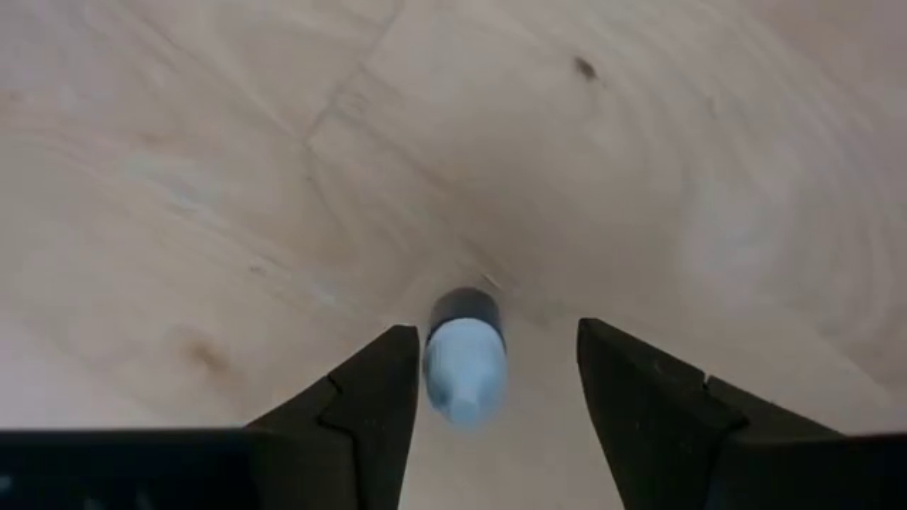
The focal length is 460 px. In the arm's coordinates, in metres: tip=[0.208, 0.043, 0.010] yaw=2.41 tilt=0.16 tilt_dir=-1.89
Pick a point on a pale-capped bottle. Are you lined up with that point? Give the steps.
Pale-capped bottle: pixel (464, 361)
Going straight down, the gripper lands at: (499, 335)
Error right in the picture: about -0.008 m
Error up in the picture: about 0.001 m
Picture right, in the arm's axes = (cos(yaw), sin(yaw)) = (cos(2.41), sin(2.41)) = (-0.744, 0.668)
Picture up, in the arm's axes = (-sin(yaw), cos(yaw)) = (-0.668, -0.744)
Move = error right * picture right + error up * picture up = -0.008 * (-0.744, 0.668) + 0.001 * (-0.668, -0.744) = (0.005, -0.006) m
New position = tip + move = (0.208, 0.043) + (0.005, -0.006) = (0.213, 0.037) m
Length of the move = sqrt(0.005^2 + (-0.006)^2) = 0.008 m
Lined up (within 0.02 m)? 0.008 < 0.02, so yes
